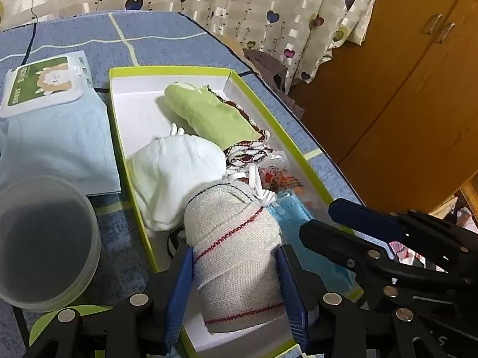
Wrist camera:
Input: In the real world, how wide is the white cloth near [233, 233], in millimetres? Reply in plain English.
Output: The true width of the white cloth near [233, 233] is 40 mm.
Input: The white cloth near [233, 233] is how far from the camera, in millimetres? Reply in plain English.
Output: The white cloth near [233, 233] appears at a camera distance of 109 mm.
